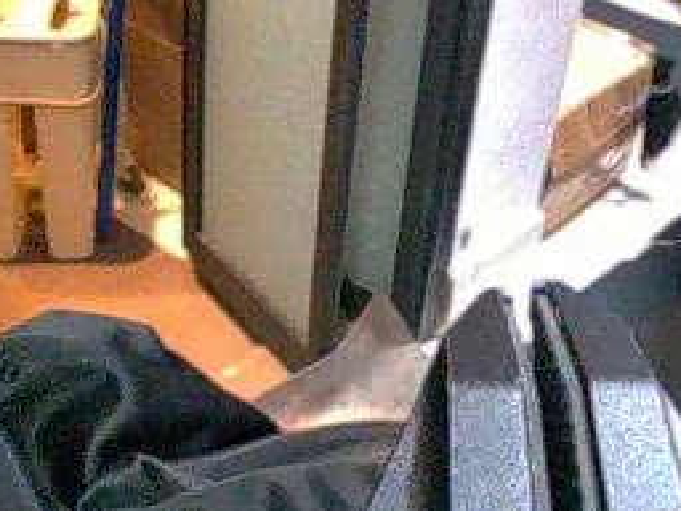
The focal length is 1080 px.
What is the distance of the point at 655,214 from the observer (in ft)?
5.287

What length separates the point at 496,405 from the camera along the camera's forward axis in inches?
3.38

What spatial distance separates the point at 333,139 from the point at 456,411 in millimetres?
971

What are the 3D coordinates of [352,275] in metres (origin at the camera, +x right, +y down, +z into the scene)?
(0.014, 0.022, 1.232)

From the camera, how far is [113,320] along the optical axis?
1.368ft

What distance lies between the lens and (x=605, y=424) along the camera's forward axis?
0.272 feet

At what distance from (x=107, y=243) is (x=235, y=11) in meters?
0.438

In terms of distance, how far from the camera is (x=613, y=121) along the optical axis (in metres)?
1.522

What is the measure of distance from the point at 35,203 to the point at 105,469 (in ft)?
3.524

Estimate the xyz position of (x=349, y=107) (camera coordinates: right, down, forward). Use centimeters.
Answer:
(0.9, -14.3, 102.8)

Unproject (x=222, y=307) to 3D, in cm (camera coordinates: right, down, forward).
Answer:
(-14.5, 6.3, 134.1)

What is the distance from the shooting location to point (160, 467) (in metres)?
0.362

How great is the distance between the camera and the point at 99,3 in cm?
131.7

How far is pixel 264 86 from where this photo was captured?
112.1 cm

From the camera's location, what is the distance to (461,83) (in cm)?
112.8

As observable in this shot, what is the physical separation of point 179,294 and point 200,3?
38.3 cm

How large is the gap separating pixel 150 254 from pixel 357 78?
516 millimetres

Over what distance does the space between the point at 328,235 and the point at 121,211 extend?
0.482 meters
